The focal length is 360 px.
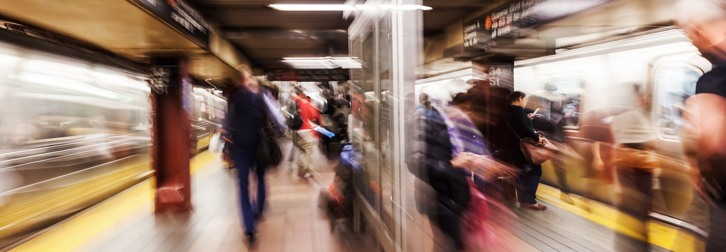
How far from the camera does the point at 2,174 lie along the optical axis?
11.6 ft

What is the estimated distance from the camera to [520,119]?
3.83 metres

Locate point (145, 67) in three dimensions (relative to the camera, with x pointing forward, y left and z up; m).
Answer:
(6.93, 4.14, 1.12)

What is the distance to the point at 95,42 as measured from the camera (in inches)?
193

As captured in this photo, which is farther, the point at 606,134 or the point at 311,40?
the point at 311,40

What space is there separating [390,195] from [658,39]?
302cm

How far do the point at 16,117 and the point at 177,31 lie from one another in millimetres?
1877

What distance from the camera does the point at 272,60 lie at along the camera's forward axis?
11.0 meters

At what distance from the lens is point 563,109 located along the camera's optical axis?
4.61 metres

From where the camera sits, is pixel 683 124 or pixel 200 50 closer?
pixel 683 124

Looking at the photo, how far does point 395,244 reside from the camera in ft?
7.13

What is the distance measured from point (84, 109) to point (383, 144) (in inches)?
198

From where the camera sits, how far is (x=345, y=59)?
10477 millimetres

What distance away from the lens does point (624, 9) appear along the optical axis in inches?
147

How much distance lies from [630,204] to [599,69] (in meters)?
2.01

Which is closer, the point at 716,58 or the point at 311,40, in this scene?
the point at 716,58

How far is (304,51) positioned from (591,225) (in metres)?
7.33

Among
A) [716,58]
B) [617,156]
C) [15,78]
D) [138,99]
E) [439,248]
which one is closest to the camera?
[716,58]

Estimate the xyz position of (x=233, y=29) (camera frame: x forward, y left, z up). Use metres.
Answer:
(6.52, 2.32, 1.73)

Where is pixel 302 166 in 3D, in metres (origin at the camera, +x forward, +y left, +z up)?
(6.74, 1.13, -0.75)

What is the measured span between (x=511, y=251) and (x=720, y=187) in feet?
6.02

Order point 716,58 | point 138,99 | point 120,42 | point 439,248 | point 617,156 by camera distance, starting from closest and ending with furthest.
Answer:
point 716,58, point 439,248, point 617,156, point 120,42, point 138,99

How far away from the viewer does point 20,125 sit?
3793 mm
